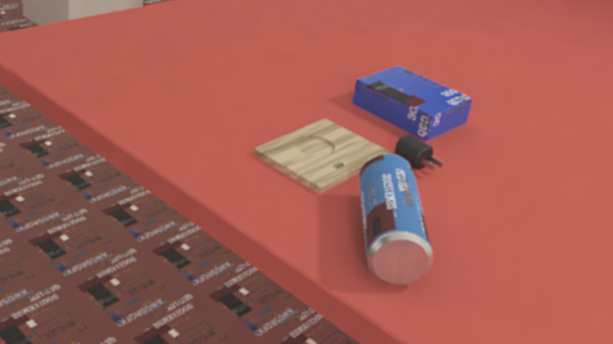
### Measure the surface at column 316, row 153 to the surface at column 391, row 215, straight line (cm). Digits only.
18.4

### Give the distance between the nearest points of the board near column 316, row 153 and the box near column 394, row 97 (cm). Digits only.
6.8

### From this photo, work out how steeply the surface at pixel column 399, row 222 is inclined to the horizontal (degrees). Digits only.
10

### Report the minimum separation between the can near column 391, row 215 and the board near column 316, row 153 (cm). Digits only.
2.8

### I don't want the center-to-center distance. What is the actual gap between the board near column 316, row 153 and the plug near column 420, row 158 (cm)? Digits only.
0.5

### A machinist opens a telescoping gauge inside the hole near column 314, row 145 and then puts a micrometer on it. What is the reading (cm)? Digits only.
4.4

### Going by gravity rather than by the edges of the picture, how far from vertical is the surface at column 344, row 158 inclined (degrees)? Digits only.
89

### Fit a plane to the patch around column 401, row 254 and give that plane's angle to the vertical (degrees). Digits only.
0

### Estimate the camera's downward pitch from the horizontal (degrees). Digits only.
31

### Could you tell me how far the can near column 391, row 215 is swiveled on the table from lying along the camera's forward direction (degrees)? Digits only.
4

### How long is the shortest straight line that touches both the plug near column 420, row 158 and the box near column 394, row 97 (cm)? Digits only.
4.0

